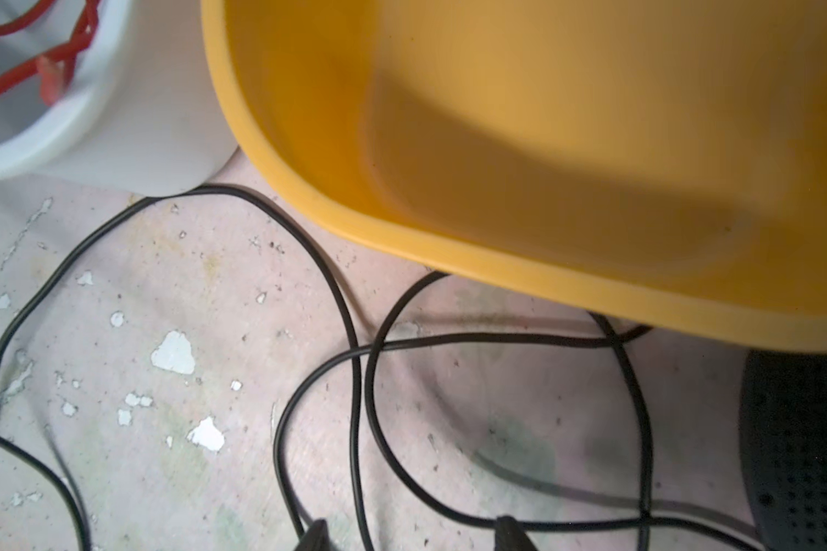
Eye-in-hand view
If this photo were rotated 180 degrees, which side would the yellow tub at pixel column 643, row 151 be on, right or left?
left

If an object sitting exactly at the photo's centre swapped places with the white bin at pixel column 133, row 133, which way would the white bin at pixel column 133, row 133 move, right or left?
right

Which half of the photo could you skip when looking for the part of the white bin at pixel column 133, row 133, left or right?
right

